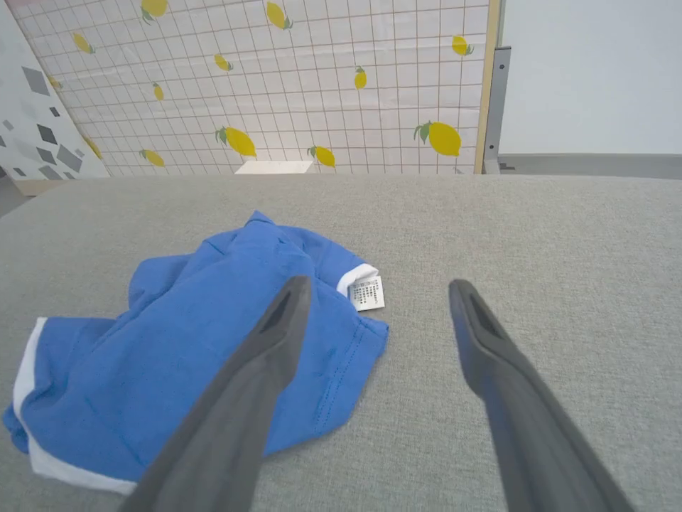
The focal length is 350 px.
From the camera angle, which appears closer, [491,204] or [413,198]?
[491,204]

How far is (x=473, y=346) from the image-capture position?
0.266 feet

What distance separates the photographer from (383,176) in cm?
45.7

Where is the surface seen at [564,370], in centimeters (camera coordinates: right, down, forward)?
(14.4, 7.4, 21.4)

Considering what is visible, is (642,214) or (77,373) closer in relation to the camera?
(77,373)

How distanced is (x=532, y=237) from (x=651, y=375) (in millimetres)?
146

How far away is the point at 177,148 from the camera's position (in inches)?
44.56

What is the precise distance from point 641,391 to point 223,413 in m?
0.248

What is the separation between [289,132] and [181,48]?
333 millimetres

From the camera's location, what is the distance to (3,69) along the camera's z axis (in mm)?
1104

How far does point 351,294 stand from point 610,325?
0.191 m

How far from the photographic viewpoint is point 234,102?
3.182 ft

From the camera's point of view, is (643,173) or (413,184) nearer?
(413,184)

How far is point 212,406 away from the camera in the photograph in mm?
66

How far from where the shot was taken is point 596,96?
0.871 metres

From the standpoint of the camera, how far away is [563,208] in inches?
13.58

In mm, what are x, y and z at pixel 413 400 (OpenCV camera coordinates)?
(47, 92, 219)

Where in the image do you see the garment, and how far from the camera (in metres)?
(195, 342), 0.209 metres
